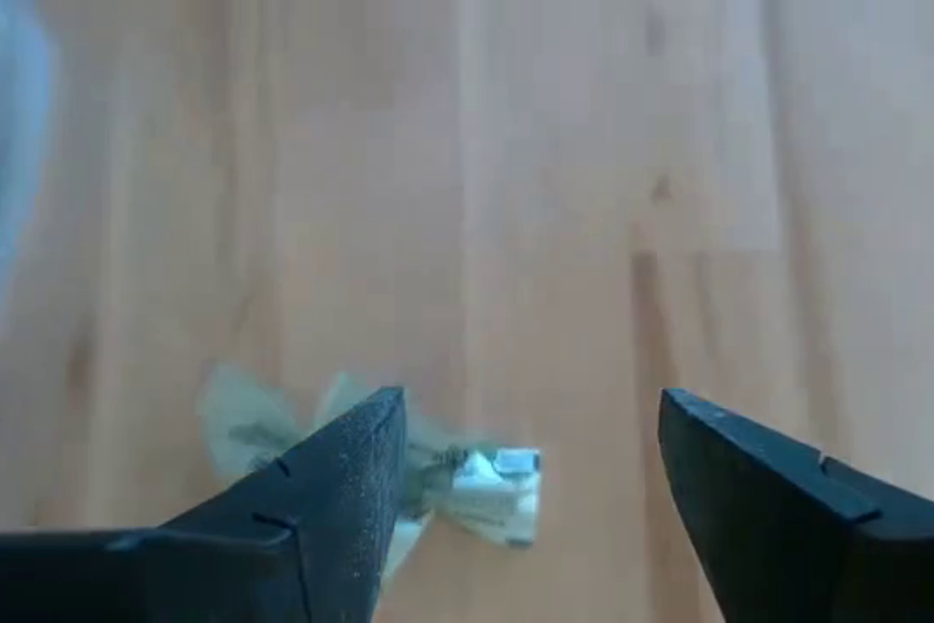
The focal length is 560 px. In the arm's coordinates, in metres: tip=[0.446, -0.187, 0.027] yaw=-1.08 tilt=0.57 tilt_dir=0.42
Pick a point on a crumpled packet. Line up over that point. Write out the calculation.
Crumpled packet: pixel (476, 475)
Spot straight below the gripper: (520, 414)
Offset right in the image ~ -0.011 m
Offset up in the image ~ -0.014 m
Image right, in the arm's axes = (cos(yaw), sin(yaw)) = (cos(-1.08), sin(-1.08)) = (0.471, -0.882)
Image up, in the arm's axes = (-sin(yaw), cos(yaw)) = (0.882, 0.471)
Move = offset right * image right + offset up * image up = -0.011 * (0.471, -0.882) + (-0.014) * (0.882, 0.471) = (-0.018, 0.003) m
Goal = tip + move = (0.446, -0.187) + (-0.018, 0.003) = (0.428, -0.184) m
Distance to move = sqrt((-0.018)**2 + 0.003**2) = 0.018 m
Lined up to begin with (within 0.02 m)? 0.018 < 0.02, so yes
